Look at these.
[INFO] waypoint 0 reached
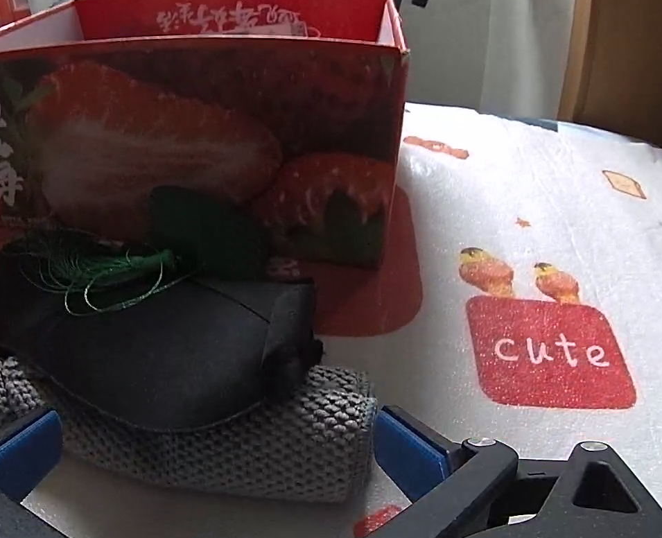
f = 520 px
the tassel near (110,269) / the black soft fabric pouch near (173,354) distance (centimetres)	7.1
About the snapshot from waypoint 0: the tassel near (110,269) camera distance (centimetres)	22.0
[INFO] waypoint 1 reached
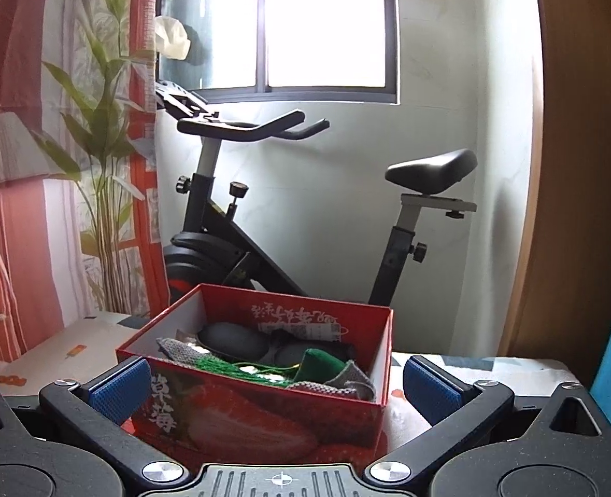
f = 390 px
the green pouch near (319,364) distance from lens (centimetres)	44.2
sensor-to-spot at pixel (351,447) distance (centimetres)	35.5
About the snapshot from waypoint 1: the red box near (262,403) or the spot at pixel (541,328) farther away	spot at pixel (541,328)
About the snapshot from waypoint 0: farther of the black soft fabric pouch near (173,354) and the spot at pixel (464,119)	spot at pixel (464,119)
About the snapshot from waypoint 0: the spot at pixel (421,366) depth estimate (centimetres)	24.6
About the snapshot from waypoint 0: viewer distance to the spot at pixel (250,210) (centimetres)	28.5
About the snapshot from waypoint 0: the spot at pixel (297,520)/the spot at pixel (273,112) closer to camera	spot at pixel (297,520)
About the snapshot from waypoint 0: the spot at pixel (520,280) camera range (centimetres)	30.6
